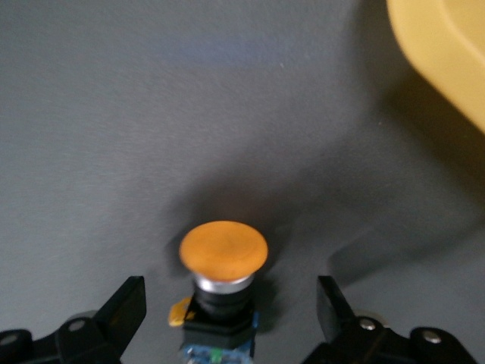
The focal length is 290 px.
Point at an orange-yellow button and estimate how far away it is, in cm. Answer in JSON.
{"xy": [221, 250], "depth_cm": 12.7}
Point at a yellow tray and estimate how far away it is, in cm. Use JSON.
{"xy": [440, 33], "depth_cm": 8.7}
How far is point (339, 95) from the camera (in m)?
0.125
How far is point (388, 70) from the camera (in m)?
0.119
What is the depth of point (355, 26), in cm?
11.5
